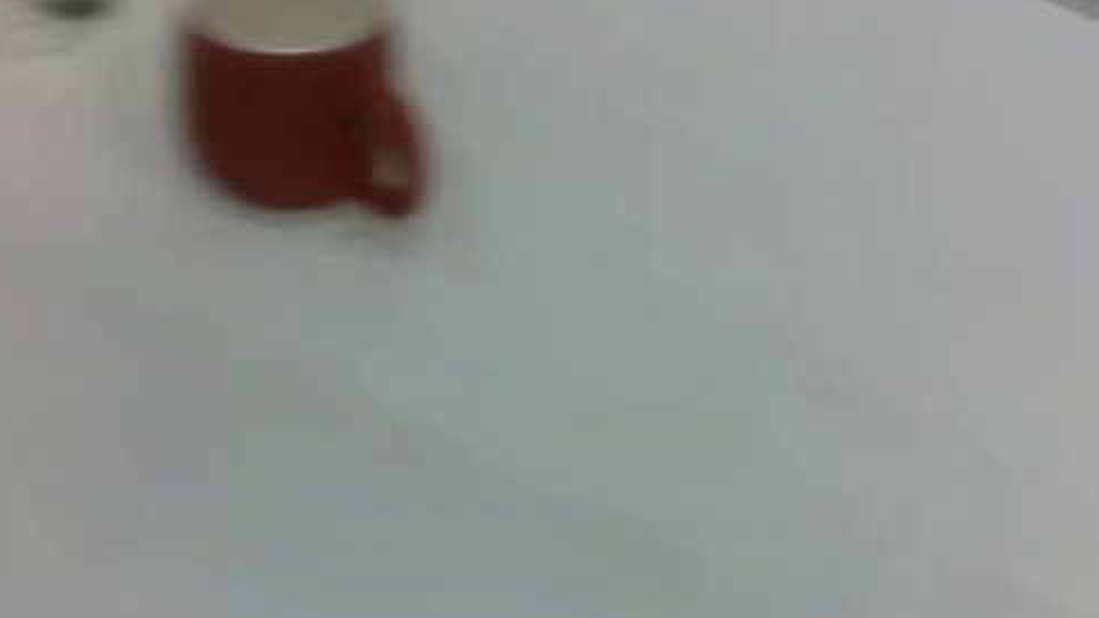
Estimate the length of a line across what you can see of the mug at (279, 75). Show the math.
Actual size ~ 8.0 cm
Edge pixels: (186, 75), (389, 75)
Size in the image = 389 - 186 = 203 px
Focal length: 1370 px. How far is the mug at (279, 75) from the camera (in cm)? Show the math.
Depth = focal length * actual size / size in the image = 1370 * 8.0 / 203 = 54.0 cm
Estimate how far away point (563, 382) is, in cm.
56.2
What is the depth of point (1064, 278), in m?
0.609
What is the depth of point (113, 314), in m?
0.563
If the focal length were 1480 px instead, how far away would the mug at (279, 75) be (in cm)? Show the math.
Depth = focal length * actual size / size in the image = 1480 * 8.0 / 203 = 58.3 cm
